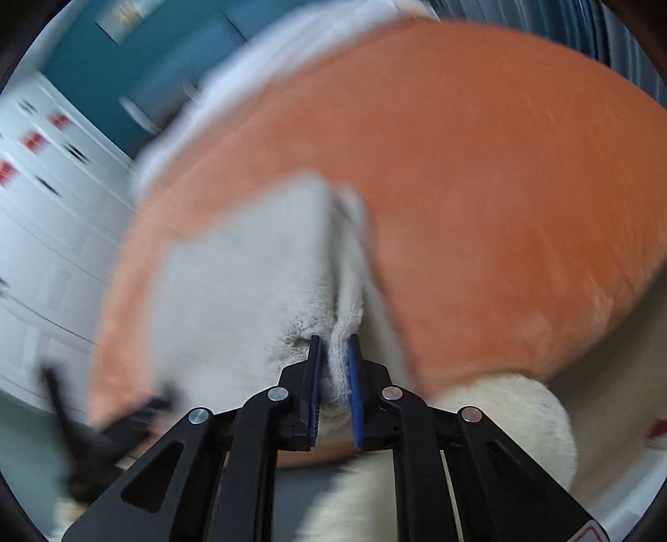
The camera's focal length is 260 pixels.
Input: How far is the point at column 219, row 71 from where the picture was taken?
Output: 107.4 centimetres
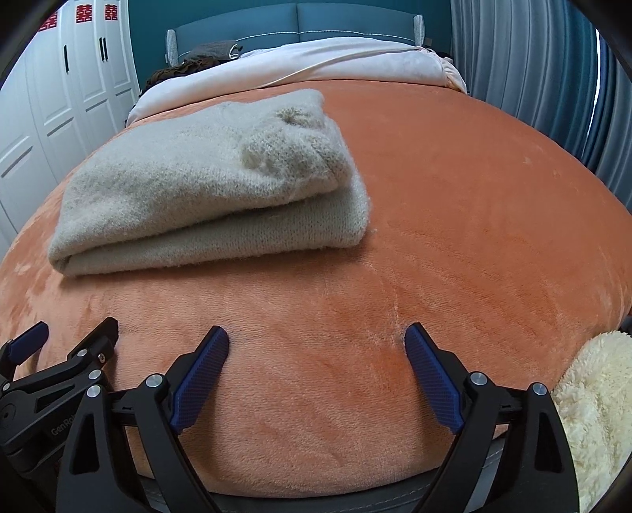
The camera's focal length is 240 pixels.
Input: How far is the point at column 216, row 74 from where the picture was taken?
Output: 68.9 centimetres
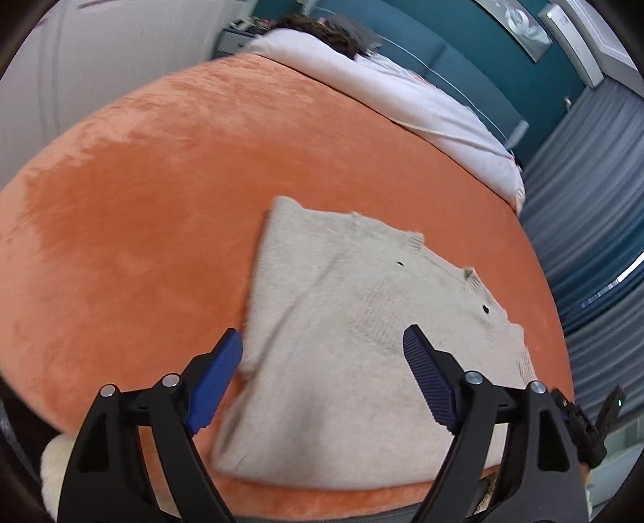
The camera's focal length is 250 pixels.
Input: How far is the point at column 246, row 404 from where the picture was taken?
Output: 15.1 centimetres
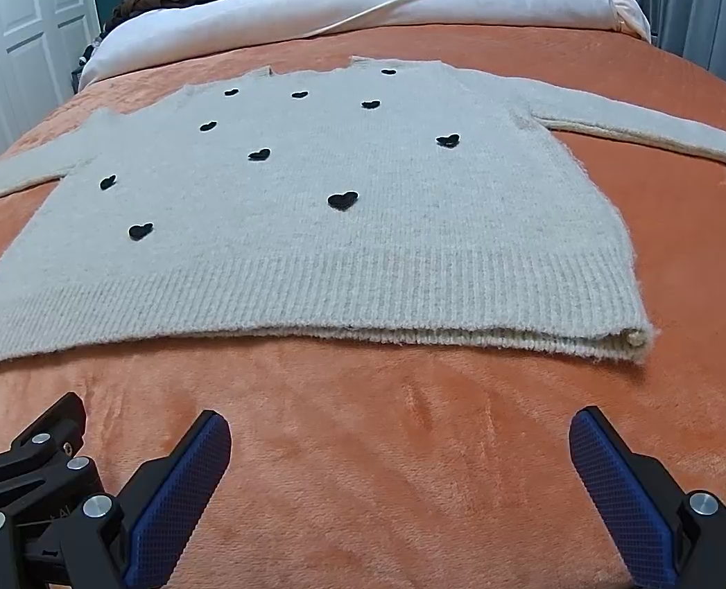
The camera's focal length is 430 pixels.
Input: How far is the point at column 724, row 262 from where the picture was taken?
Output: 23.1 centimetres
